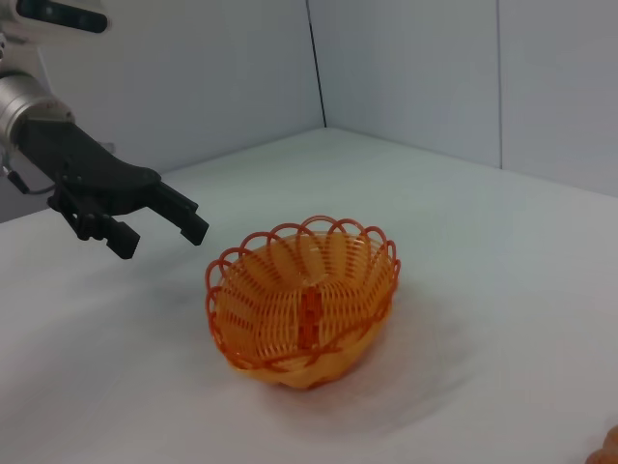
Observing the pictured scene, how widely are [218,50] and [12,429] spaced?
608 millimetres

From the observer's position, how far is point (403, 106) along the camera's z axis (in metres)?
0.780

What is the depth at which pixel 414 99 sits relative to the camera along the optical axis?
0.753 metres

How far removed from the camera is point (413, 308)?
1.410 feet

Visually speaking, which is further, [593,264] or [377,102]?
[377,102]

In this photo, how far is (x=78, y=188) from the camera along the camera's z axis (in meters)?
0.420

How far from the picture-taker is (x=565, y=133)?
570 mm

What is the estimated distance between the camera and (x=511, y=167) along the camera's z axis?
2.118ft

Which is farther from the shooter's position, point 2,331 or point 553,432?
point 2,331

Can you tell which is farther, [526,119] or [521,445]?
[526,119]

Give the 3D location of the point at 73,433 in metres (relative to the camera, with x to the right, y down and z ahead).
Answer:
(-0.150, 0.125, 0.368)

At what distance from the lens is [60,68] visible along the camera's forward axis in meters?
0.754

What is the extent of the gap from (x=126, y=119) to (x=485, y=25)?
0.485m

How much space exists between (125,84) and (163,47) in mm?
73

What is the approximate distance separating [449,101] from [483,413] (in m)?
0.457

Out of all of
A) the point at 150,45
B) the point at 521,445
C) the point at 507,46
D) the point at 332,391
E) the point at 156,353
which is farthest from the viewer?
the point at 150,45

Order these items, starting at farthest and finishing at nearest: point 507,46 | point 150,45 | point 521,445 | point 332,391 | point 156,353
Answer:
point 150,45 > point 507,46 > point 156,353 > point 332,391 > point 521,445

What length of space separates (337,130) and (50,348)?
1.960 feet

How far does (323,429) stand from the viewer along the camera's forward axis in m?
0.333

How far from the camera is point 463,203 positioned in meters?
0.589

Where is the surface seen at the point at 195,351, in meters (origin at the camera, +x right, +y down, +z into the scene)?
(-0.088, 0.086, 0.428)

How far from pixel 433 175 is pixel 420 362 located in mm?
350

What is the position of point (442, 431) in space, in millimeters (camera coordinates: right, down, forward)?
(69, 107, 318)
